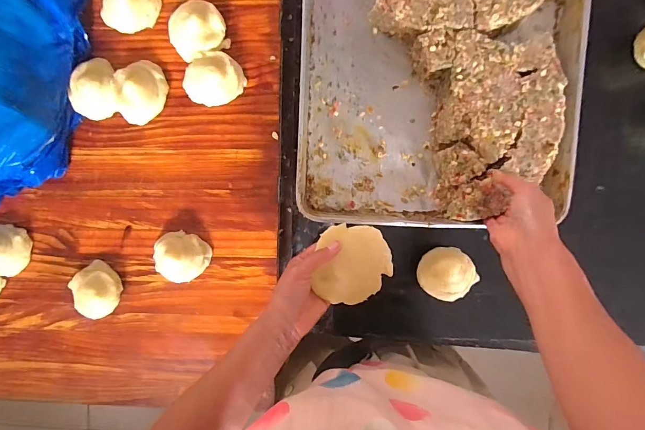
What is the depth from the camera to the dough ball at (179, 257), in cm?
53.0
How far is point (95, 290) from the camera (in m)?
0.528
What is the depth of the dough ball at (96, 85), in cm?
52.1
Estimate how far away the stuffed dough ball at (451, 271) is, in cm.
52.5
